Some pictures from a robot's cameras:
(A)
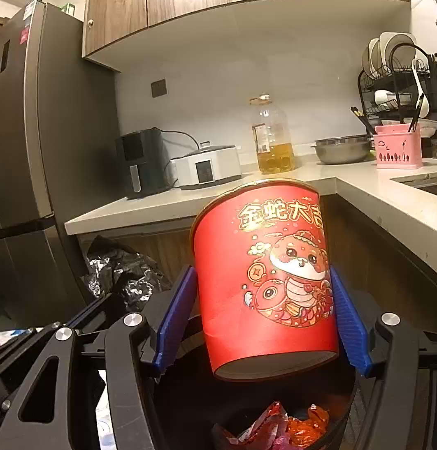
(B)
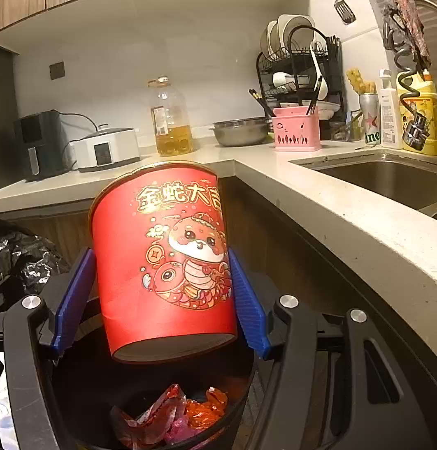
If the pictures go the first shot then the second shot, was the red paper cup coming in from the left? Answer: no
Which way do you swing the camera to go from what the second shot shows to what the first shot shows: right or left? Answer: left
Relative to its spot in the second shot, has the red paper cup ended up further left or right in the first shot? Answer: right
